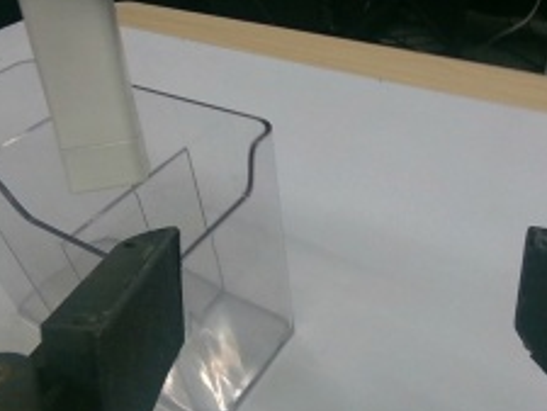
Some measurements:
Measured from the camera, pixel (341, 171) is 312 millimetres away.
Measured point to point, pixel (480, 220) and pixel (249, 331) are 143 millimetres apart.
With pixel (249, 331) set to zero depth, pixel (300, 254) sits at 70 millimetres.
The straight-line distance between pixel (341, 171) and pixel (69, 64) is 203 millimetres.
Relative to the camera, pixel (453, 387) sits at a depth of 199 millimetres.
The range from the camera to pixel (480, 220) is 268 millimetres.
